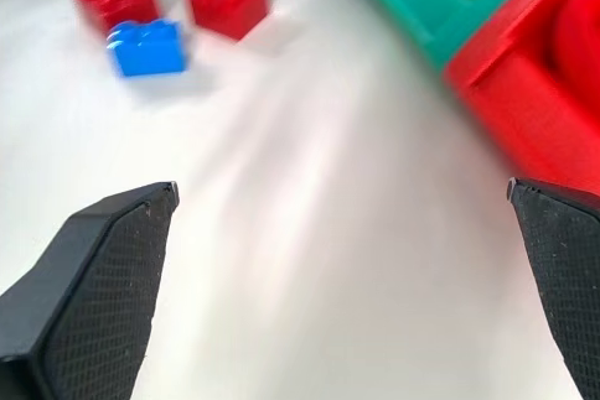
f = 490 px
Query: the spot where the small blue block near 146,48 is: what camera-relative move (left/right, up/down, forward/back) gets the red block near 228,3 there? Use cm. No need to be exact.
Result: left by 3, down by 3, back by 2
Query: For grasp planning: is the width of the small blue block near 146,48 less than 5 cm? (yes/no)
Result: yes
